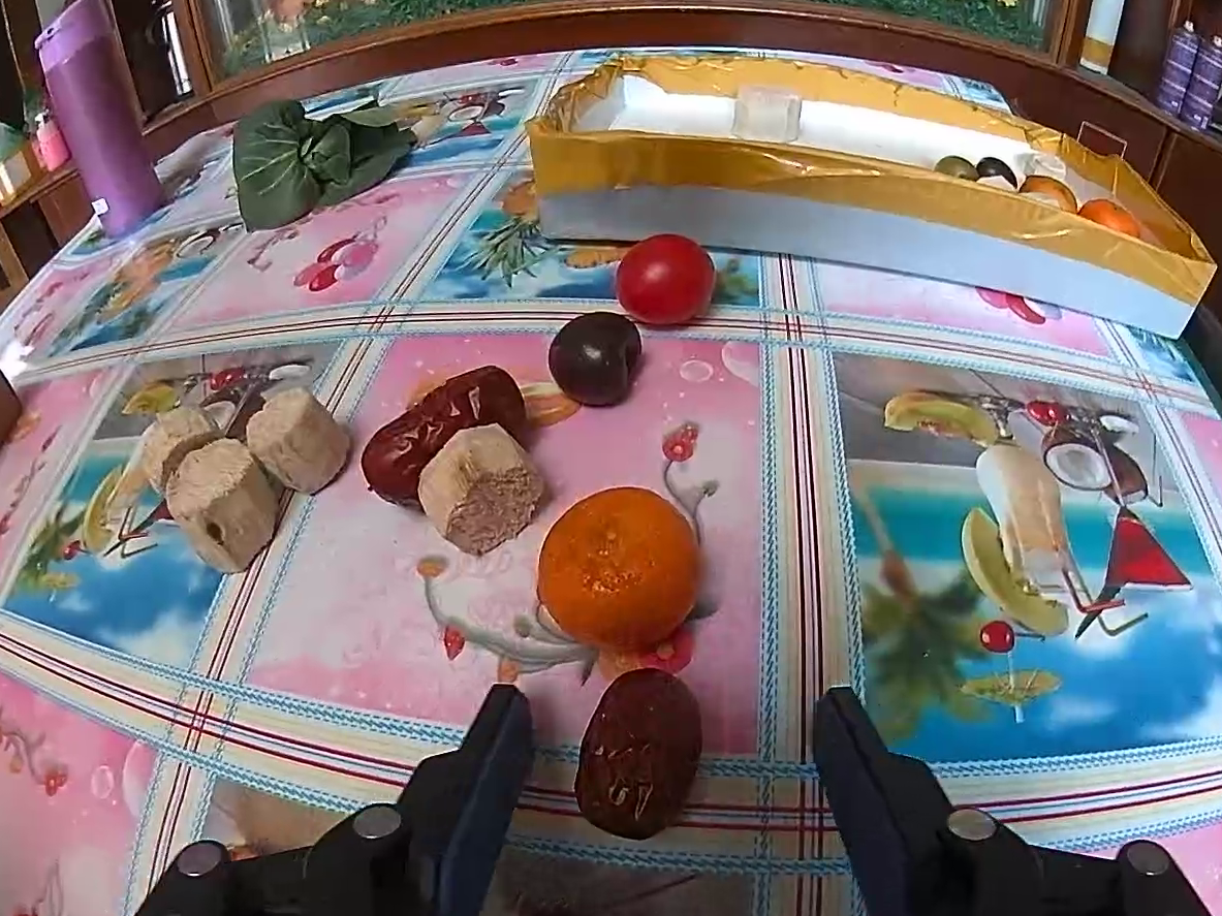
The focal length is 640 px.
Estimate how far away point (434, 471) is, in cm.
13.6
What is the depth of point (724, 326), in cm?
20.0
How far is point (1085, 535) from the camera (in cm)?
15.2
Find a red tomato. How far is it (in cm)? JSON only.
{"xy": [663, 279], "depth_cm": 18.2}
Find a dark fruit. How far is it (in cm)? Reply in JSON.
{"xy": [594, 353], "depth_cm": 16.5}
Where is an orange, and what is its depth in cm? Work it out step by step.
Pixel: (617, 582)
Edge pixels: (618, 487), (618, 649)
Span in pixels = 649 - 487 = 162 px
Real span ≈ 3.2 cm
Distance from the camera = focal length * real span / span in pixels = 640 * 3.2 / 162 = 12.6 cm
